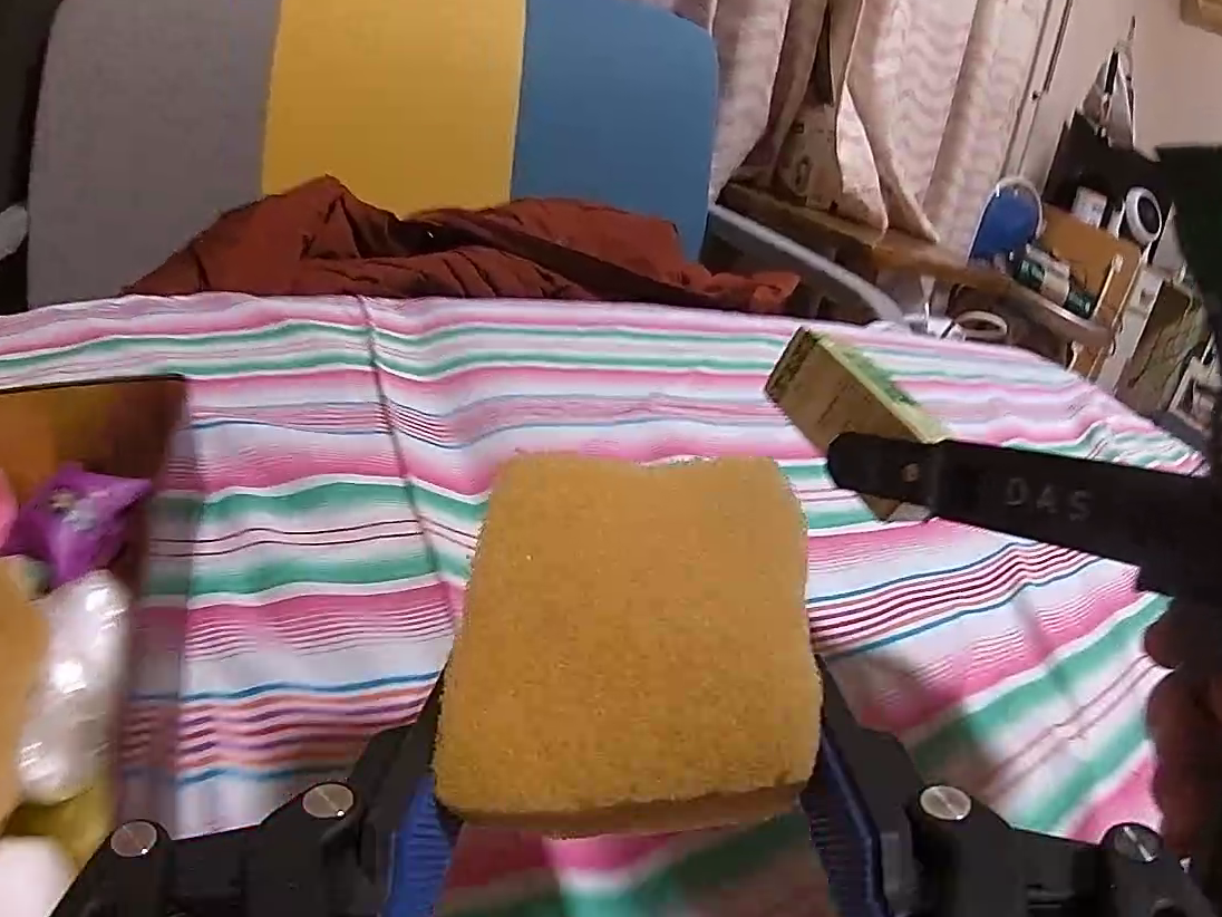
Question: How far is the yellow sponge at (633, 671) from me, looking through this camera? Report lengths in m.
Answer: 0.090 meters

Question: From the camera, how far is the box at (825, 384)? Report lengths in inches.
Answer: 9.1 inches

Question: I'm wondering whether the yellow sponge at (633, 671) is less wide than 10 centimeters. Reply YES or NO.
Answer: YES

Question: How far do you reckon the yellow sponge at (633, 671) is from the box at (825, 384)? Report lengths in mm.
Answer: 168 millimeters

